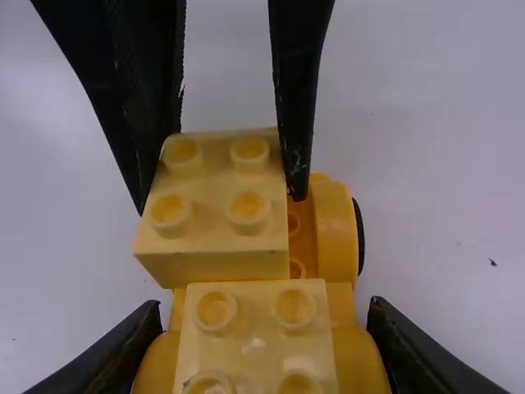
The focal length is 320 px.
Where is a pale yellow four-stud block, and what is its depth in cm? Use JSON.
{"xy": [206, 217], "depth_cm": 7.1}
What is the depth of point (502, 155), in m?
0.137
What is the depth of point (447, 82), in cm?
16.8
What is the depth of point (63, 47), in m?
0.060
